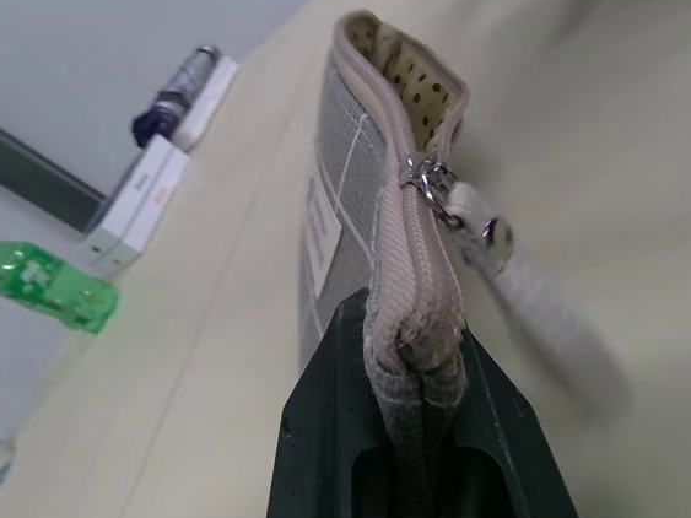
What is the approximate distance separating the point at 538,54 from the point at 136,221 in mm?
474

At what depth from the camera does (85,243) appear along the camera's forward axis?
54.6 cm

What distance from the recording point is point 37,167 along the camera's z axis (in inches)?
32.78

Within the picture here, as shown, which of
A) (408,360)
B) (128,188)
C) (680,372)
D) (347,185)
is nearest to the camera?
(408,360)

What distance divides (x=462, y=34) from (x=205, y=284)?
240 millimetres

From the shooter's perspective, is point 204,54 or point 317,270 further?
point 204,54

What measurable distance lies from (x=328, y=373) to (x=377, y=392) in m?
0.01

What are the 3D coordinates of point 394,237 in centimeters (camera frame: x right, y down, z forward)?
(0.7, -0.3, 7.2)

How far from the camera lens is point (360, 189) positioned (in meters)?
0.13

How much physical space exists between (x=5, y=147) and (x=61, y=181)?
0.10 m

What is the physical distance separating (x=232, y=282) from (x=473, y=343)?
27.0 cm

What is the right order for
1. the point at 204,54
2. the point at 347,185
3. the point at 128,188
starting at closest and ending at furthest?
the point at 347,185 < the point at 128,188 < the point at 204,54

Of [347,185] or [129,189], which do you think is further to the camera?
[129,189]

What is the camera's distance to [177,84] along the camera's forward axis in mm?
681

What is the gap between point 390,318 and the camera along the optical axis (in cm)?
6.0

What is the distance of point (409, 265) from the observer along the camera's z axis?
0.07 meters

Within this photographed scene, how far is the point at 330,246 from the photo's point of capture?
0.15 metres

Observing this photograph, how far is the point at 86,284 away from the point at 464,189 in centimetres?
49.9

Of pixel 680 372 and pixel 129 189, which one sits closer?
pixel 680 372

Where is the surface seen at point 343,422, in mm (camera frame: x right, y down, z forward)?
(0, 21, 61)

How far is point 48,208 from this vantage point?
2.829ft

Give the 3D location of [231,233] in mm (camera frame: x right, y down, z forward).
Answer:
(-89, -19, 379)

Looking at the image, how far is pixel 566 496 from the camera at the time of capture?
0.183ft
